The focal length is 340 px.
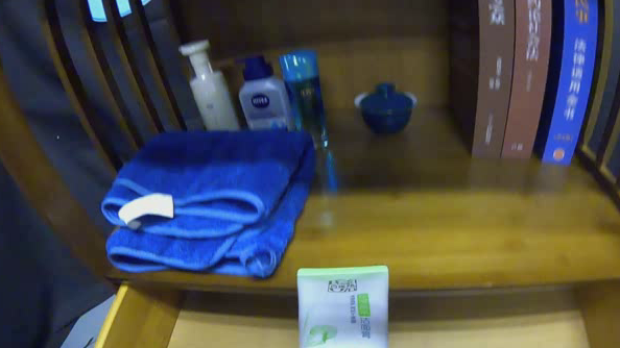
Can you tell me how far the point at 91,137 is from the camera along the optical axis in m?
0.31

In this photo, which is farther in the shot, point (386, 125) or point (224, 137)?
point (386, 125)

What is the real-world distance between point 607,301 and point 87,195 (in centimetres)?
146.6

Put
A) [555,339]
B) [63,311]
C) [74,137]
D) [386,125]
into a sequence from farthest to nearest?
1. [74,137]
2. [63,311]
3. [386,125]
4. [555,339]

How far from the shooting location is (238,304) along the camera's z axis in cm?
37.7

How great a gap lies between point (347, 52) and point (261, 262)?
366mm

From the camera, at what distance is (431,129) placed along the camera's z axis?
0.43 meters

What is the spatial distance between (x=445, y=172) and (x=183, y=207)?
0.854ft

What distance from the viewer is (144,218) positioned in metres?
0.28

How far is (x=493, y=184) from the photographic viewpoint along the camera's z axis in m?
0.31

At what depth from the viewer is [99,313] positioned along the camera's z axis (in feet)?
2.66

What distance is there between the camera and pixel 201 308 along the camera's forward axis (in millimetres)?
380

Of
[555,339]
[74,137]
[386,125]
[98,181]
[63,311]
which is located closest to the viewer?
[555,339]

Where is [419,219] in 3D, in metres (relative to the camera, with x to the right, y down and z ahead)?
(0.095, 0.044, 0.287)

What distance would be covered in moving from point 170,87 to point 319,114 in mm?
225

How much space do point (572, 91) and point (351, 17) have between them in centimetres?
30.1

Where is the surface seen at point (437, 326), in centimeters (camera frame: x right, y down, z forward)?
(13.3, 17.8, 30.2)

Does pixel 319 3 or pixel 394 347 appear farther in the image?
pixel 319 3

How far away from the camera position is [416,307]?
0.33 metres

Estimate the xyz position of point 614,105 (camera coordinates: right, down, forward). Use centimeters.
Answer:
(30.1, -10.8, 24.2)

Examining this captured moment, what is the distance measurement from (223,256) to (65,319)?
1.00m

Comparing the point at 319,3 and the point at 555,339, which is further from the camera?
the point at 319,3

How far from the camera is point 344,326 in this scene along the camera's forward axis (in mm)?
115
